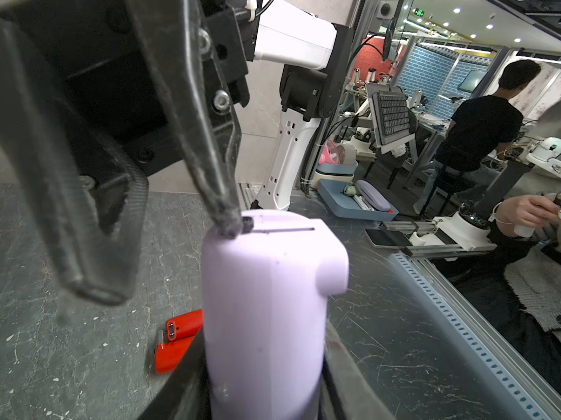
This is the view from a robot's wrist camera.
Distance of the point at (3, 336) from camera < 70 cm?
Yes.
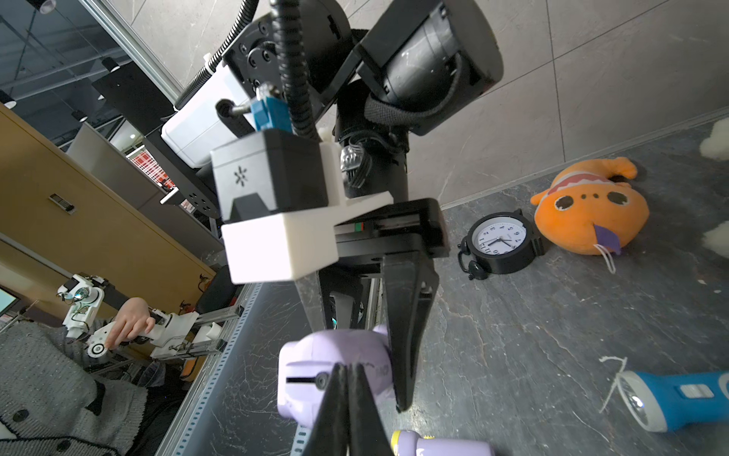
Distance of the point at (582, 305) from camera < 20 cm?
No.
